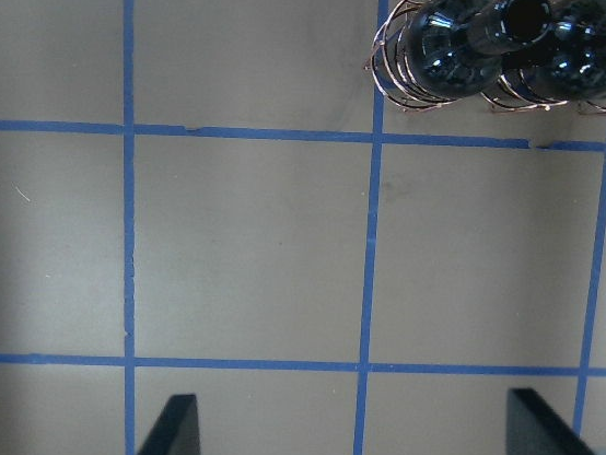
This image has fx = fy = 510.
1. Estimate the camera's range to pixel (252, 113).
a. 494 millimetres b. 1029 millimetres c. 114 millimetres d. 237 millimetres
a.
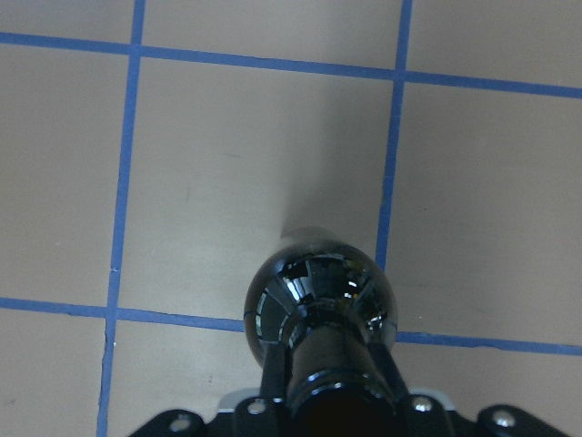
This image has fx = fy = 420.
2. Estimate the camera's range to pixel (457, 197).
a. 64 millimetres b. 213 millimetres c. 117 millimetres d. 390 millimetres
d.
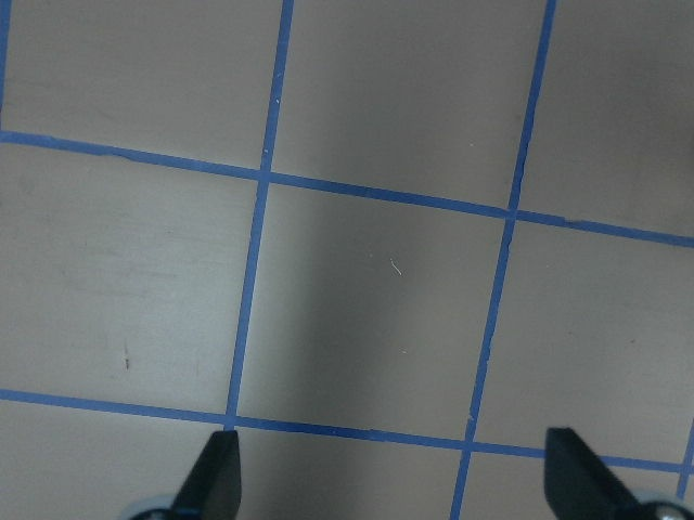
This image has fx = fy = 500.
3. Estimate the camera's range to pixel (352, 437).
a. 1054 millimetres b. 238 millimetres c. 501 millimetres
c.
